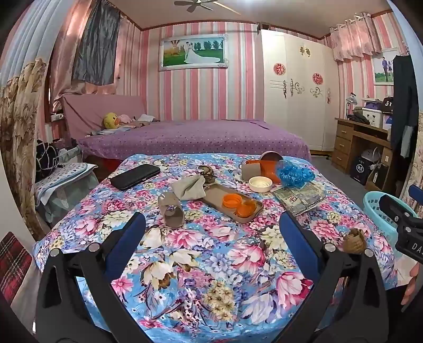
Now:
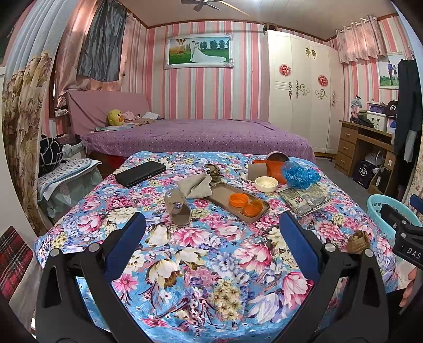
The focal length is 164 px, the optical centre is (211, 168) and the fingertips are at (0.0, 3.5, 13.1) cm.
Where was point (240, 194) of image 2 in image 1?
[234, 195]
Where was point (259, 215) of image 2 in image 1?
[252, 216]
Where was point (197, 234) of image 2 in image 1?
[190, 236]
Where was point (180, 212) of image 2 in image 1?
[173, 214]
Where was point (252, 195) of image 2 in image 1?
[246, 196]
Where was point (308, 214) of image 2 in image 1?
[303, 213]
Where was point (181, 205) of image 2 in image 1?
[175, 207]
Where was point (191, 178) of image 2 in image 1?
[184, 180]
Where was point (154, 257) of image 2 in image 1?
[148, 259]
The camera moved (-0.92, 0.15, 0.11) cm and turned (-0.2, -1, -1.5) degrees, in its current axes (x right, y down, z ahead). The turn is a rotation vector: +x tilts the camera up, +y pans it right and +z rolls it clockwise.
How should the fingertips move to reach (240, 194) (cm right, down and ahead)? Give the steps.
In image 1: (234, 195)
Lens distortion: small
With the camera's turn undone = (234, 195) rotated by (0.2, 1, 1.5) degrees = (236, 195)
Parallax in x = 236 - 240 = -4 px, too small to triangulate
Depth ≈ 35.2 cm
Right of the camera ≈ 6.4 cm
Down from the camera ≈ 5.8 cm
From the fingertips = (right, down, depth) - fingertips = (6.4, 5.8, 35.2) - (0.0, 3.5, 13.1) = (6.4, 2.3, 22.1) cm
Would closing now pinch that exact spot? no
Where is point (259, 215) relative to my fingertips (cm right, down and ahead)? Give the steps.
In image 1: (252, 216)
Lens distortion: small
With the camera's turn undone = (252, 216) rotated by (0.2, 1, 1.5) degrees = (254, 217)
Parallax in x = 254 - 259 = -5 px, too small to triangulate
Depth ≈ 28.9 cm
Right of the camera ≈ 9.0 cm
Down from the camera ≈ 9.0 cm
From the fingertips = (right, down, depth) - fingertips = (9.0, 9.0, 28.9) - (0.0, 3.5, 13.1) = (9.0, 5.5, 15.8) cm
Would closing now pinch that exact spot? no
